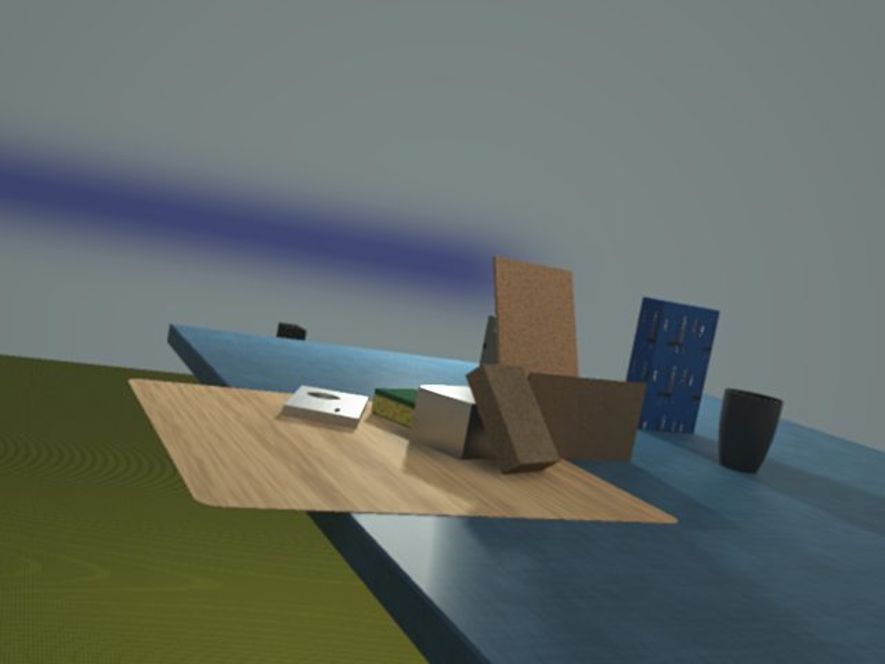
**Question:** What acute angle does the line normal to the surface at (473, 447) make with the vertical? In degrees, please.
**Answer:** about 90 degrees

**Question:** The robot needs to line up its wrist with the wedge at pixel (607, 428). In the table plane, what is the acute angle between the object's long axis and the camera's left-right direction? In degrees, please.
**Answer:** about 34 degrees

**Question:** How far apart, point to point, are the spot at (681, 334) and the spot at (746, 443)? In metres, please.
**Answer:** about 0.213 m

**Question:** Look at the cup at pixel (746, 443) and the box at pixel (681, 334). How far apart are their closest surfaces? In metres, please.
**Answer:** about 0.130 m

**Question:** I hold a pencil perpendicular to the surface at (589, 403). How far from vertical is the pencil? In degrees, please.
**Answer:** about 90 degrees

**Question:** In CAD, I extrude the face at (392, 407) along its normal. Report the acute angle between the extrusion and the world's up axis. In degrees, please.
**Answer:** about 88 degrees

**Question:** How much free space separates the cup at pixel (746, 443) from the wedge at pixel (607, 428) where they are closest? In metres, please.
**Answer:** about 0.125 m

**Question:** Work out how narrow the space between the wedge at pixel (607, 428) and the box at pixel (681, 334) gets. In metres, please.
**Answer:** about 0.194 m

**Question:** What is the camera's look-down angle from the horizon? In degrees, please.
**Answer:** about 5 degrees

